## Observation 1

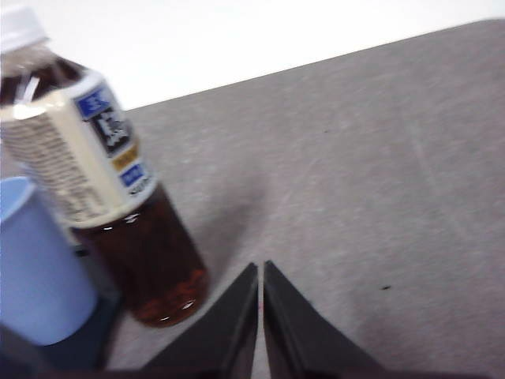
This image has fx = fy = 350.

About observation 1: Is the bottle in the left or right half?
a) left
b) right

a

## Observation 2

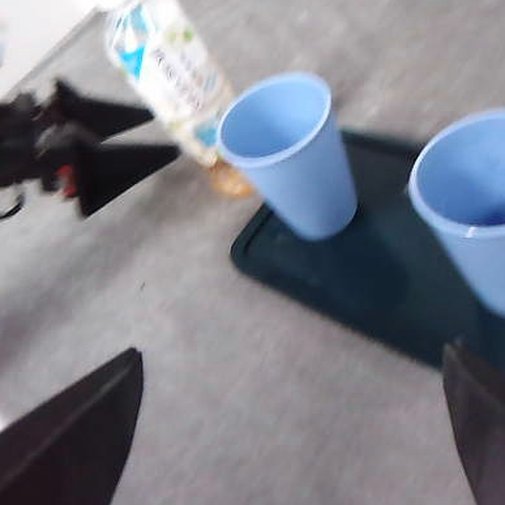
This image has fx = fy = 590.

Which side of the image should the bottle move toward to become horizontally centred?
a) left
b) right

b

